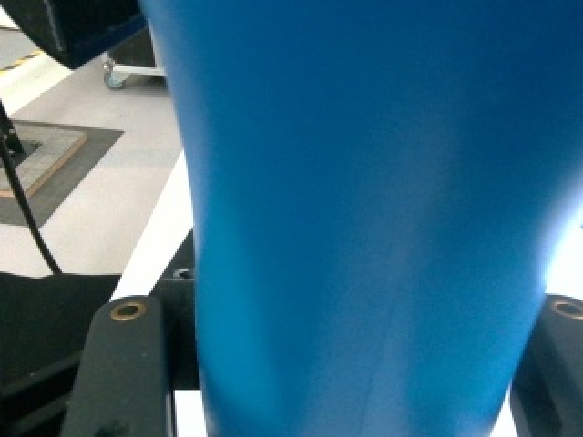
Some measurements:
### Would point (64, 175) be farther from the viewpoint than point (8, 252)? Reply YES or NO.
YES

### Give me the range from the camera to point (128, 217).
The z-distance from the camera to point (128, 217) is 1227 mm.

### How much extra depth does point (126, 219) have over point (226, 354)?
In this image, point (126, 219) is behind point (226, 354) by roughly 1152 mm.

### How far from point (8, 252) is point (226, 354)?
The 3D distance between point (226, 354) and point (8, 252) comes to 1290 mm.

### Work out whether point (237, 408) or point (378, 121) is the more distant one.
Between point (378, 121) and point (237, 408), the one that lies farther from the camera is point (237, 408).

### how far is it point (128, 217) to point (126, 219)
The estimated distance from point (126, 219) to point (128, 217) is 12 mm.

